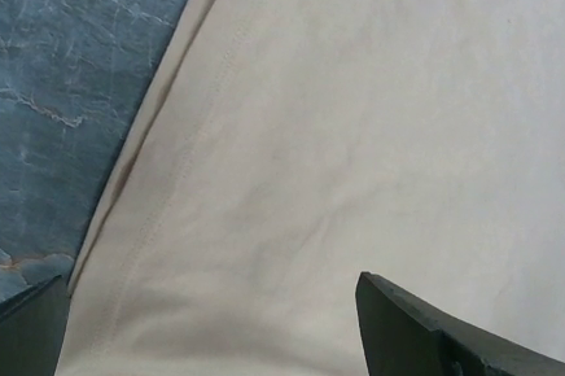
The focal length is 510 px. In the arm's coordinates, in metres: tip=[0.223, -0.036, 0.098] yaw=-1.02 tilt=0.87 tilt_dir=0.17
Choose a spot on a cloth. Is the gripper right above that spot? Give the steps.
Cloth: at (385, 95)
Going straight down, the gripper lands at: (132, 251)
Offset right in the image ≈ 0.141 m
Offset up in the image ≈ 0.078 m
Image right, in the arm's axes = (cos(yaw), sin(yaw)) = (cos(-1.02), sin(-1.02)) = (0.523, -0.852)
Image up, in the arm's axes = (-sin(yaw), cos(yaw)) = (0.852, 0.523)
Move = offset right · image right + offset up · image up = 0.141 · (0.523, -0.852) + 0.078 · (0.852, 0.523) = (0.140, -0.079) m
Goal = tip + move = (0.223, -0.036) + (0.140, -0.079) = (0.363, -0.115) m
Length of the move = √(0.140² + (-0.079)²) = 0.161 m
Lined up (within 0.02 m)? 0.161 ≥ 0.02, so no
